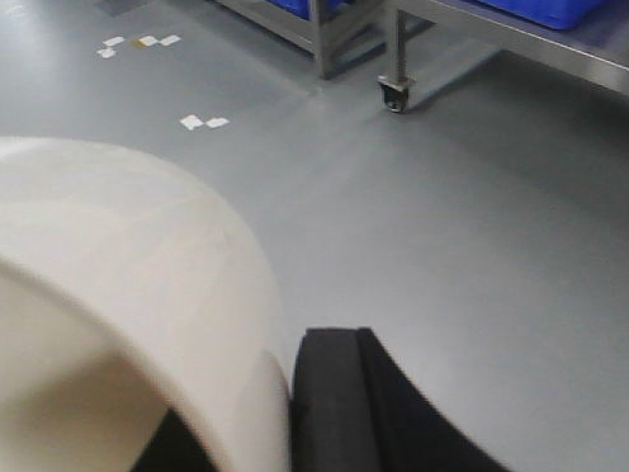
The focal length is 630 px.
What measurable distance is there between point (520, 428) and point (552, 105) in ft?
3.12

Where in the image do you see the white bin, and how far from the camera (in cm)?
[71, 250], 9.9 cm

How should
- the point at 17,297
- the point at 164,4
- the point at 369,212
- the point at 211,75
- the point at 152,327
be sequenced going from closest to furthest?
the point at 152,327
the point at 17,297
the point at 369,212
the point at 211,75
the point at 164,4

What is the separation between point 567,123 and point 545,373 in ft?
2.50

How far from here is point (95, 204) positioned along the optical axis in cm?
11.2

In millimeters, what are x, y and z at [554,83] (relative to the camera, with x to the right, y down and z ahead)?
(676, -434, 1791)

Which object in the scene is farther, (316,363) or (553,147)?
(553,147)

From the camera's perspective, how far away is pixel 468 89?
71.32 inches

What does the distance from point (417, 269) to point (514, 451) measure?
41.8 centimetres

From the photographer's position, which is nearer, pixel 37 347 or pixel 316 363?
pixel 316 363

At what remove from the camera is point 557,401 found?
1.16 m

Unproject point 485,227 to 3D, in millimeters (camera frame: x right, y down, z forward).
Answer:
(385, -20, 1446)

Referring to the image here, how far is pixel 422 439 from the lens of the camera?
89mm

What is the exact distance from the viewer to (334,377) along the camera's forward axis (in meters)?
0.11

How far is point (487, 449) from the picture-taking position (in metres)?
1.11

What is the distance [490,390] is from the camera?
3.872 ft

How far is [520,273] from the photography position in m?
1.35

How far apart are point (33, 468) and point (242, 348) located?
0.371 ft
